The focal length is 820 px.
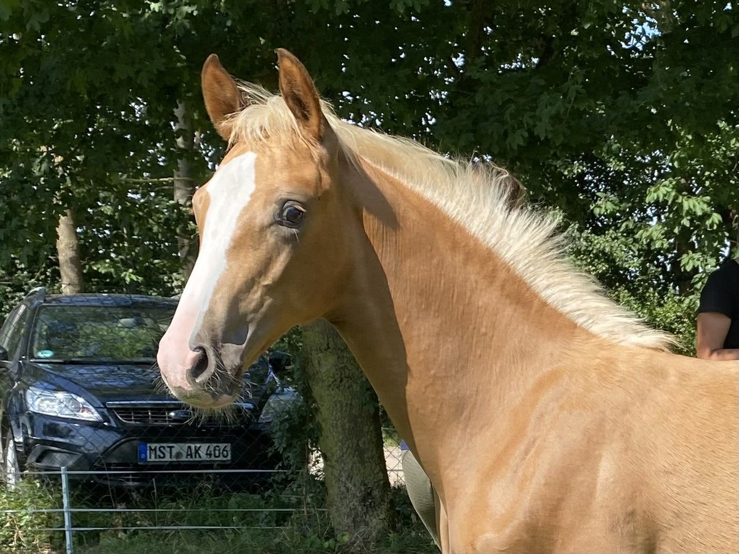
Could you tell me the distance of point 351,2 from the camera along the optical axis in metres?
5.38

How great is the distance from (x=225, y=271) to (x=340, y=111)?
294cm

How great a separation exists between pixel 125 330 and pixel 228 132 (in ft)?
15.1

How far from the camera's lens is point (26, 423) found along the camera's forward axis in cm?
614

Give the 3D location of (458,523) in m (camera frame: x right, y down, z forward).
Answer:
(0.26, 0.73, 2.41)

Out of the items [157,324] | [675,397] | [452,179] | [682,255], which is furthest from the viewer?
[682,255]

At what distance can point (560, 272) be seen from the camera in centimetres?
267

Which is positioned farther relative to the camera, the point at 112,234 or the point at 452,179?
the point at 112,234

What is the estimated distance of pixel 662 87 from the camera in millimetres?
4840

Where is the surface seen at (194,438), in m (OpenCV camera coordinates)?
(-1.35, 1.25, 6.31)

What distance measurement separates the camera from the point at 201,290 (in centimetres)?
227

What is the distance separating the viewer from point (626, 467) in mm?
2215

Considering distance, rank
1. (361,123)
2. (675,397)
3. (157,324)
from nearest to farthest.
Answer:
(675,397), (361,123), (157,324)

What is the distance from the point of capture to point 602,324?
8.55ft

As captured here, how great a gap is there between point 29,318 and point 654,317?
9.05 meters

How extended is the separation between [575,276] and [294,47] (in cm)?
341

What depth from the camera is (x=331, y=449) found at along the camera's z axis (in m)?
6.05

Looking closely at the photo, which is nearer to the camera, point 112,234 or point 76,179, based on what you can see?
point 76,179

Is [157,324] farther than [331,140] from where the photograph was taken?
Yes

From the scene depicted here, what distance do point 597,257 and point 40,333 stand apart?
9.96 m

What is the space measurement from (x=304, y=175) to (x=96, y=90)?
3628 mm

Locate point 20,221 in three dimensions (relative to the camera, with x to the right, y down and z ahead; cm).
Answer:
(-222, -35, 520)

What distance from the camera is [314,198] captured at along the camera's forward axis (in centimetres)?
245
